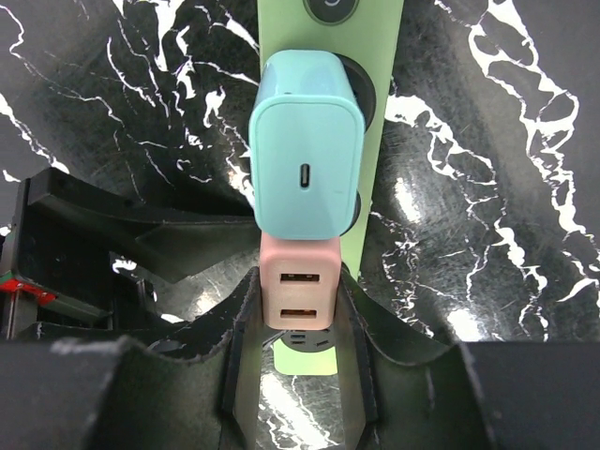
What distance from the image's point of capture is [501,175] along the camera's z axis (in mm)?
203

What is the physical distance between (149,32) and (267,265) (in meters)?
0.157

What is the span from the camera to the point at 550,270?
22.4 cm

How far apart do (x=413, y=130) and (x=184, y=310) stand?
0.664ft

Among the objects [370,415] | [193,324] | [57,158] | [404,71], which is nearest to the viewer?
[370,415]

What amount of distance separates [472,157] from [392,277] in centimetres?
8.7

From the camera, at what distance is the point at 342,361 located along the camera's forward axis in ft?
0.346

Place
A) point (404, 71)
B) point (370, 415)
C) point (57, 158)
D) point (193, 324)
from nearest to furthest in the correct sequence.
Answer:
point (370, 415) < point (193, 324) < point (404, 71) < point (57, 158)

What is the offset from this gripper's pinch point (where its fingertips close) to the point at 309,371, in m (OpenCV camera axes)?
(0.006, 0.074, 0.090)

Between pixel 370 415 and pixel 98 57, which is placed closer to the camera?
pixel 370 415

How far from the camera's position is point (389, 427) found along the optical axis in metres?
0.060

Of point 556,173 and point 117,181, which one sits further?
point 117,181

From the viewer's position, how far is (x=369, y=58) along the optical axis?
0.126 meters

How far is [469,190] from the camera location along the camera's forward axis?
20.9 centimetres

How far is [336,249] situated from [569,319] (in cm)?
21.0

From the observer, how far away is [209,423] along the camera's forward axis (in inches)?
2.47

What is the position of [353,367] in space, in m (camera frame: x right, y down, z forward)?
(0.011, 0.031, 0.082)

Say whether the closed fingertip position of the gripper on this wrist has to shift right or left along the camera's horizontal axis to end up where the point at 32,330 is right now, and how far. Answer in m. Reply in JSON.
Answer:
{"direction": "left", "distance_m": 0.097}

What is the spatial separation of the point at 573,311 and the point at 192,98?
27.0 cm

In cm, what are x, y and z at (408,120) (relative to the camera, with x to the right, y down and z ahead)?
(5.6, -5.8, 19.7)

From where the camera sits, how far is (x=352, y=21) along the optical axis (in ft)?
0.397

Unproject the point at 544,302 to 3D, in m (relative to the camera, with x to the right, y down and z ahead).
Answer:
(0.155, 0.047, 0.234)

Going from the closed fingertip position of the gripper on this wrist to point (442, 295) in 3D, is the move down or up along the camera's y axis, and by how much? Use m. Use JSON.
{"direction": "down", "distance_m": 0.025}

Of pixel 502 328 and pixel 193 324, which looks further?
pixel 502 328

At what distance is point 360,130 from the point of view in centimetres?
9.4

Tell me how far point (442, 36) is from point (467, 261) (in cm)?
12.9

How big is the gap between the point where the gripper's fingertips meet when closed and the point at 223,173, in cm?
10.2
